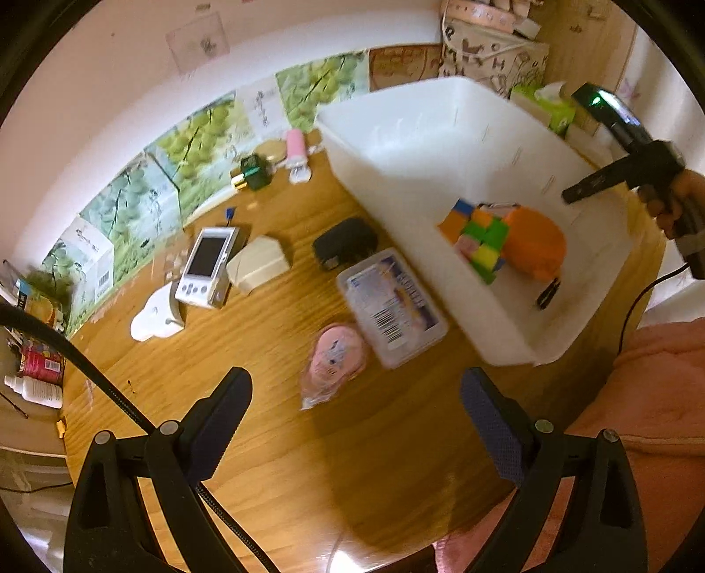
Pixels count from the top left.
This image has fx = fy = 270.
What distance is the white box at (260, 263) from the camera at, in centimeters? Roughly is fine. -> 24
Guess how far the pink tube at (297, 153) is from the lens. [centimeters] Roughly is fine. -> 30
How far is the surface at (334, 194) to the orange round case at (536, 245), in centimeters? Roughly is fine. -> 22
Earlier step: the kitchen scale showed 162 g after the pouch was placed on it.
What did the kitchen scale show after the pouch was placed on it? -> The kitchen scale showed 162 g.
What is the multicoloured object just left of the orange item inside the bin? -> A colour puzzle cube
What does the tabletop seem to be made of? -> The tabletop seems to be made of wood.
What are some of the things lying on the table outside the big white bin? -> Small device with a screen, clear plastic case, pink item in wrapping, black rounded object
